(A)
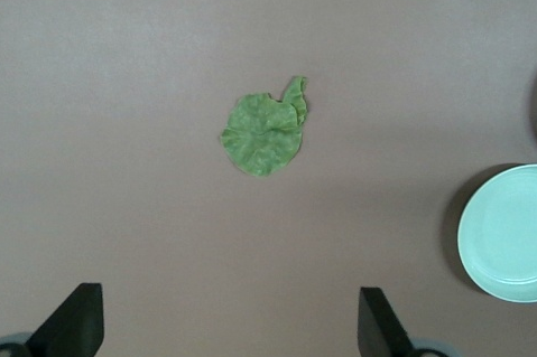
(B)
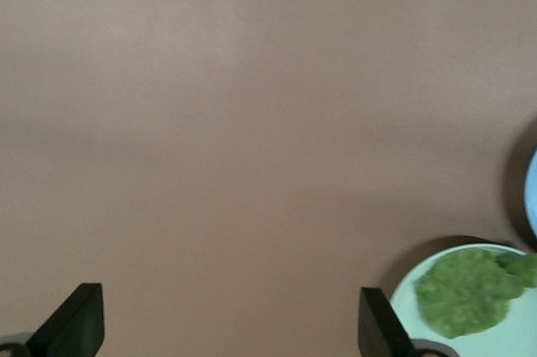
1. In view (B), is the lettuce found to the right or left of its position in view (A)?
Right
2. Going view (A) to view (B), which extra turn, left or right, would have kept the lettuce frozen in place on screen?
Right
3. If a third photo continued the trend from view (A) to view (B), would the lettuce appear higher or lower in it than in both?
Lower
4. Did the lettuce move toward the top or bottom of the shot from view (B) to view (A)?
Top
